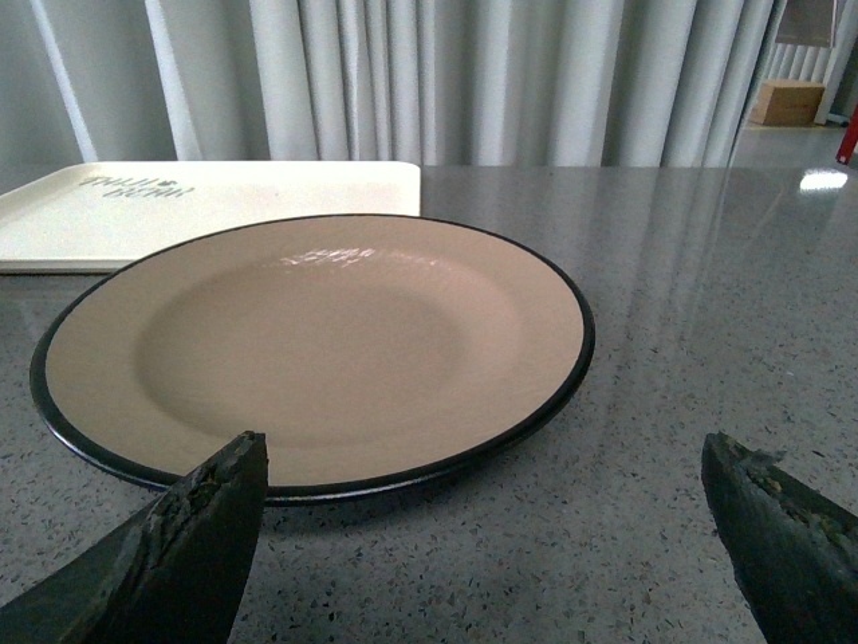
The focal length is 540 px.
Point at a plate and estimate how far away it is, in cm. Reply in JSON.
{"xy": [335, 349], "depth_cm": 26.6}
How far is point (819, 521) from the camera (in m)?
0.074
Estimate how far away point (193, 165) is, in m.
0.615
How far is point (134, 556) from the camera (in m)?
0.067
